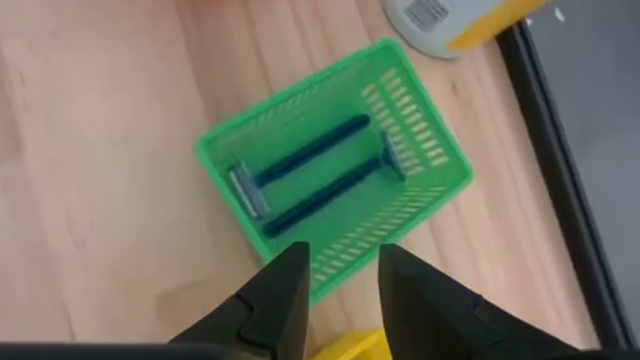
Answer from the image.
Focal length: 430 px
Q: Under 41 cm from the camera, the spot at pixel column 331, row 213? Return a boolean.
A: True
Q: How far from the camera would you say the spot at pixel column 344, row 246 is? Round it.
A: 29 cm.
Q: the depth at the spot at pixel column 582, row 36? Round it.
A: 169 cm.
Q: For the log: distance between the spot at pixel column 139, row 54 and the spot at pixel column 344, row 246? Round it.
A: 19 cm.
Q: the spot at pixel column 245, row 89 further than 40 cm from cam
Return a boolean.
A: False
